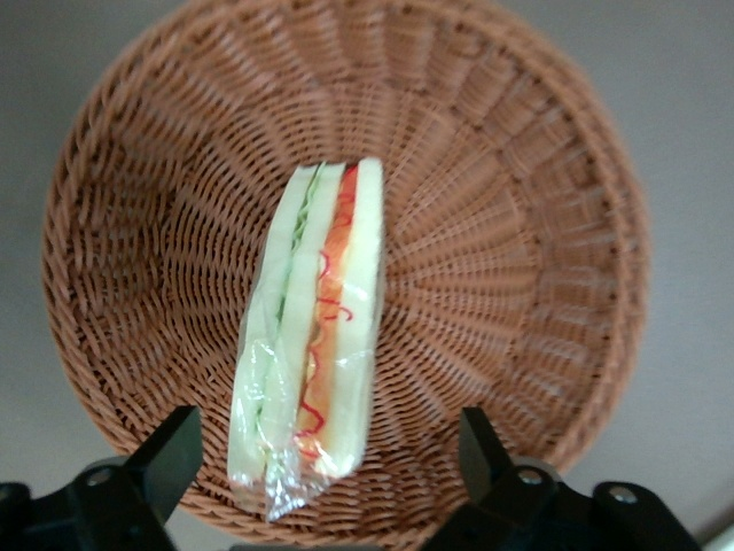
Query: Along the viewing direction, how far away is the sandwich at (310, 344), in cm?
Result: Close to 17.2 centimetres.
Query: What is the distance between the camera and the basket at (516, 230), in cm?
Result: Close to 24.2 centimetres.
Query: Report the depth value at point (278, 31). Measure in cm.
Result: About 20.4 centimetres from the camera.
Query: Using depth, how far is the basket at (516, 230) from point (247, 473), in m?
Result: I get 0.178 metres.
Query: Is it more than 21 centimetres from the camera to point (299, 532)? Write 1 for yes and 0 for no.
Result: 1
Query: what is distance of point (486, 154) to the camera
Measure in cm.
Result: Depth: 23.3 centimetres.
